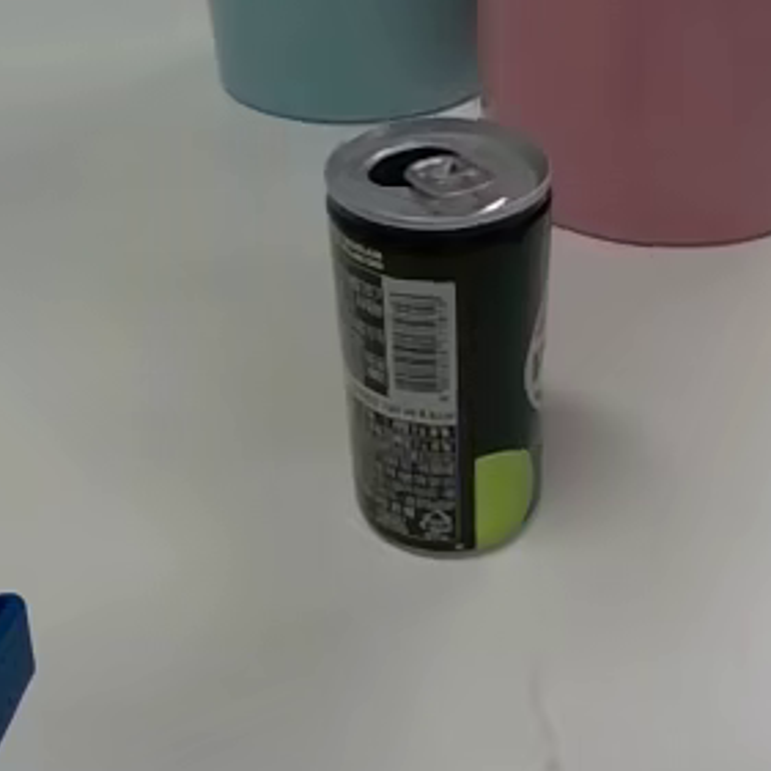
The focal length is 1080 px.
Q: For a two-finger grasp, how wide is the can near (440, 262) in centimetres? No need to be exact.
A: 5
Q: Give me the range from the camera to the can near (440, 262). (in centimetres) No need to be exact.
A: 23
Q: What's the physical length of the can near (440, 262) in centimetres? No need to be exact.
A: 11
